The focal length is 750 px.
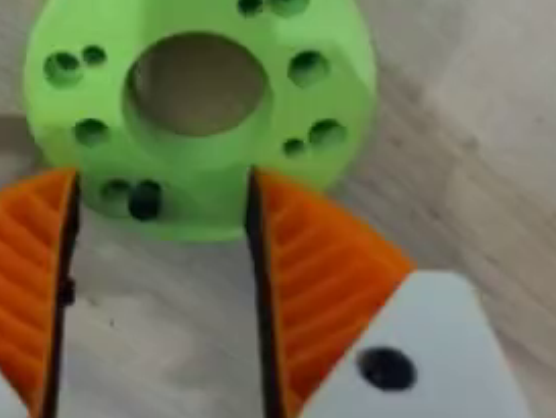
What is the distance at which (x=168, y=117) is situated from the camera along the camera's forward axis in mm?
208

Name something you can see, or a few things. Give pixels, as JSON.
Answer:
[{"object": "ring", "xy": [198, 74]}]

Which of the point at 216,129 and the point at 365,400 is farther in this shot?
the point at 216,129

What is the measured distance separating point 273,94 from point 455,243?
0.283 feet

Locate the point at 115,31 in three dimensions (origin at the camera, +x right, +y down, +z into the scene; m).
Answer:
(-0.039, -0.043, 0.175)

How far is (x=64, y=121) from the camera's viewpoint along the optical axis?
18.2 centimetres

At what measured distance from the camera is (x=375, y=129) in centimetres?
21.9

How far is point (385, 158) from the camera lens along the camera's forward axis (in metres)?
0.224

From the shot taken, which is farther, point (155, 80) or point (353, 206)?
point (353, 206)

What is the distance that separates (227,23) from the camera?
179 mm

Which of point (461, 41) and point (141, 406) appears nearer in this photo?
point (461, 41)

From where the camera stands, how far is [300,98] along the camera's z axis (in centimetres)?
19.0

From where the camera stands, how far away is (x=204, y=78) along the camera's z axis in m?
0.203

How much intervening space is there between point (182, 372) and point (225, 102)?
105 mm

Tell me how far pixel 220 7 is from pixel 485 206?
4.19 inches

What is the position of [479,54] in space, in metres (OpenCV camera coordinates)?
(0.053, -0.042, 0.209)

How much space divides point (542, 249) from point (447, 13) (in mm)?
86

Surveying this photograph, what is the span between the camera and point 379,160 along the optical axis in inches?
8.83
